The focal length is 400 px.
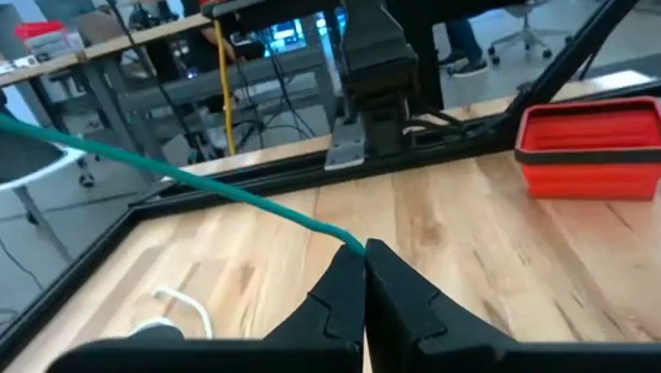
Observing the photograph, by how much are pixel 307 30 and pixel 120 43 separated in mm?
1001

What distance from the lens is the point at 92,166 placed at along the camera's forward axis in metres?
3.77

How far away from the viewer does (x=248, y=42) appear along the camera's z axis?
99.6 centimetres

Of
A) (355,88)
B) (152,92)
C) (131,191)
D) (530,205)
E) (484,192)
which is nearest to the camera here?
(530,205)

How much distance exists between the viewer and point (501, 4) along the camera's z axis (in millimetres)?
733

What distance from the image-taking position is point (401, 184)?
1.525 feet

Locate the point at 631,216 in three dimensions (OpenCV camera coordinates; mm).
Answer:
(243, 24, 321)

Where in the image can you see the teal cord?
(348, 242)

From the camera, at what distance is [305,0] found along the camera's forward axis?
76.9cm

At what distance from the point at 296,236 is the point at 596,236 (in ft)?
0.89

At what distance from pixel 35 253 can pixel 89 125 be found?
4.203 feet

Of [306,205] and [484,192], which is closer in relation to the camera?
[484,192]

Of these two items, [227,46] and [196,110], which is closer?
[227,46]

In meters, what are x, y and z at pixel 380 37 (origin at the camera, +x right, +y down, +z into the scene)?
(0.054, -0.160, 0.433)

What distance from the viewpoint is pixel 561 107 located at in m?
0.41

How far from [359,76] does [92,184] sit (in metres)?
3.50

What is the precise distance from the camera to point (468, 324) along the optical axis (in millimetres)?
62

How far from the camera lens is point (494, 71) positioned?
322.5cm
